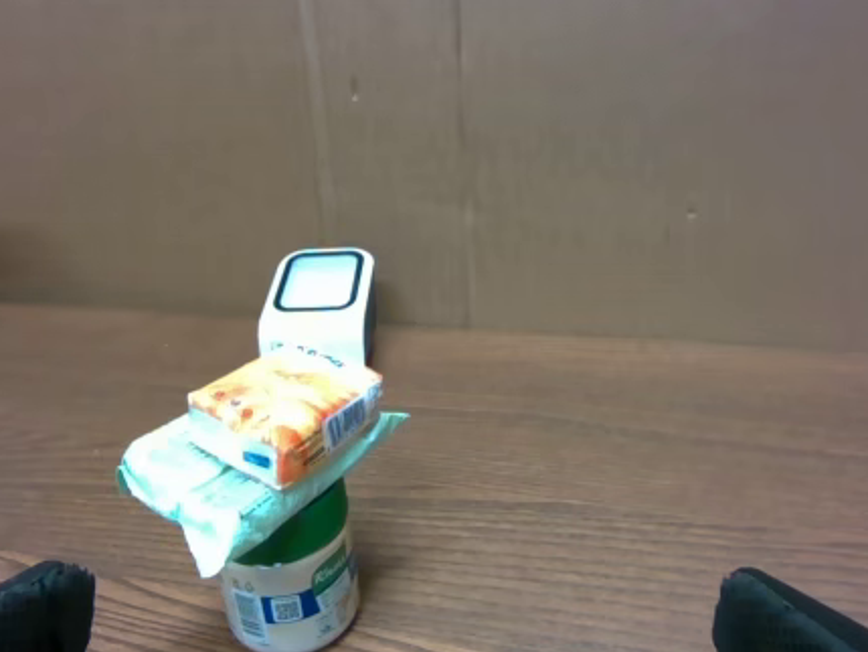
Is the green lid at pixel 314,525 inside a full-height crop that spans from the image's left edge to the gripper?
yes
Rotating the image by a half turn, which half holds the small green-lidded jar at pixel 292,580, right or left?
right
